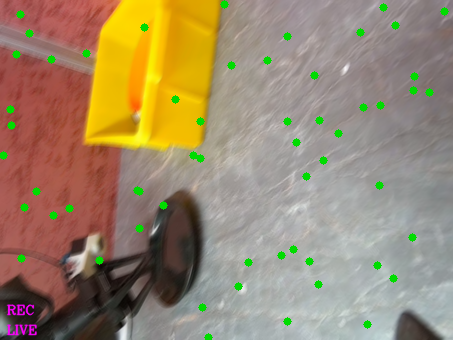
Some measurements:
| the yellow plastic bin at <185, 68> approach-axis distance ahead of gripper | 13.8 inches. |
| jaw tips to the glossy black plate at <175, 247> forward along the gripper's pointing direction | 11.2 inches. |
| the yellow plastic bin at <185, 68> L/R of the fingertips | Left. |
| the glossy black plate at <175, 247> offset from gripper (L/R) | 4.5 inches to the left. |
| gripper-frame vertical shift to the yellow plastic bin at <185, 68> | 1.1 inches up. |
